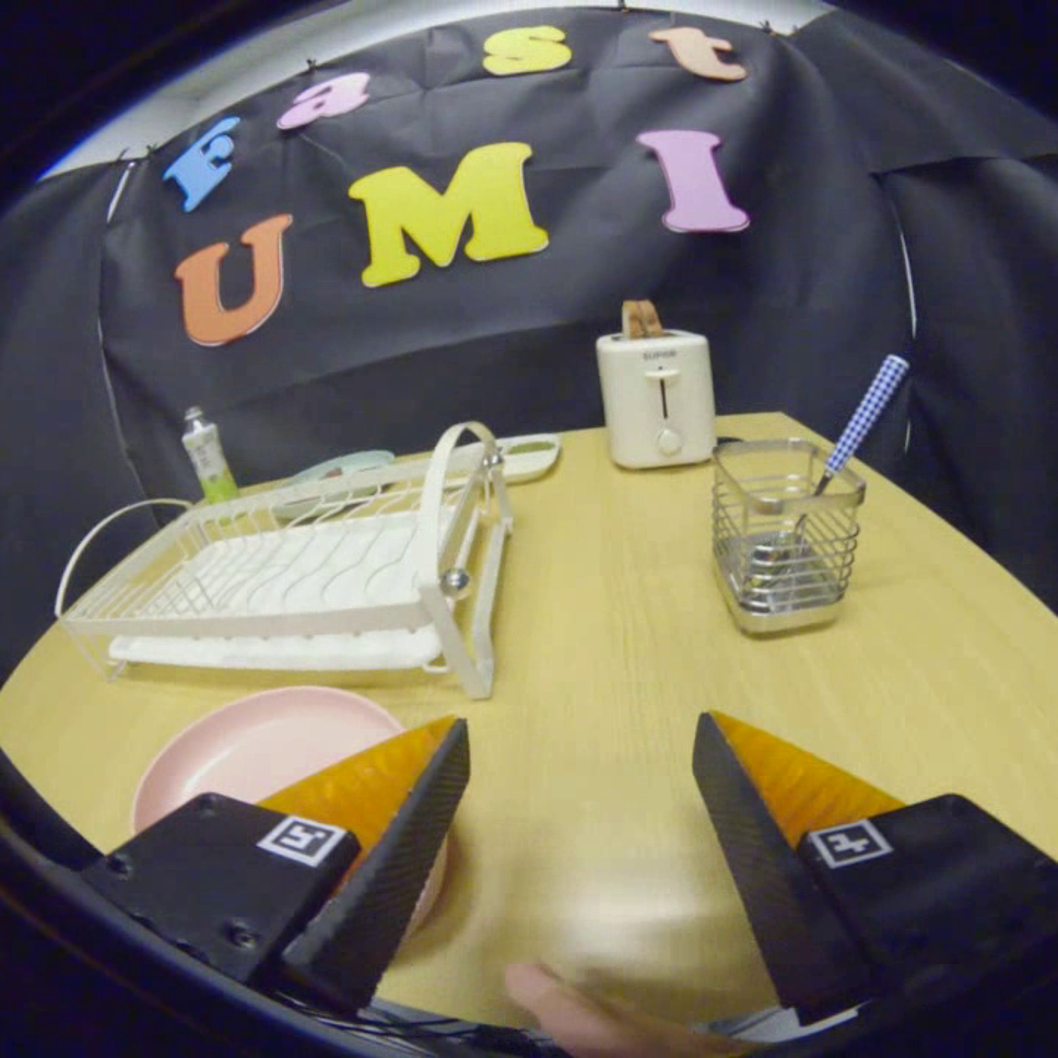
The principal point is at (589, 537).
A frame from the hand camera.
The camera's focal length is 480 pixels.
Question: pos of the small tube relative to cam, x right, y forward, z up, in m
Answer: (-0.555, 0.509, 0.142)

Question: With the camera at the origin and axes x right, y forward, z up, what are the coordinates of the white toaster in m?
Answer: (0.071, 0.478, 0.175)

